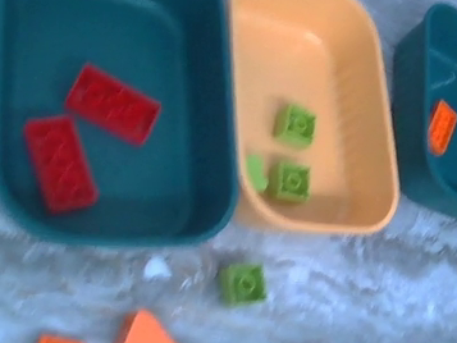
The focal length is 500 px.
If a box is put right beside the green square lego at x=242, y=279 on its left-hand side in the picture, is it horizontally closer to the red lego at x=114, y=106 than the green square lego at x=242, y=279 is?
Yes.
Suppose a caption reads 'the red lego at x=114, y=106 appears on the right side of the green square lego at x=242, y=279'. Is the caption correct?
No.
